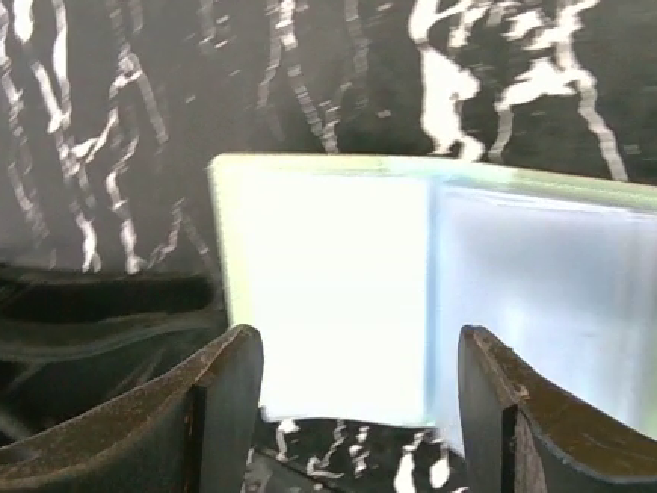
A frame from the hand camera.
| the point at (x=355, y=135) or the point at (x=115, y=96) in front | The point at (x=355, y=135) |
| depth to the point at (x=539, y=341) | 20 cm |
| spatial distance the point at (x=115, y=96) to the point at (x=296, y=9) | 11 cm |
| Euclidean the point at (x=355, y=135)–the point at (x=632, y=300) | 11 cm |
